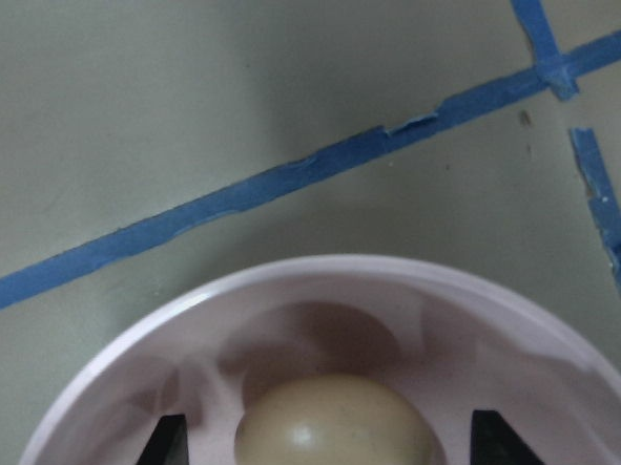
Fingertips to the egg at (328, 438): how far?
21 millimetres
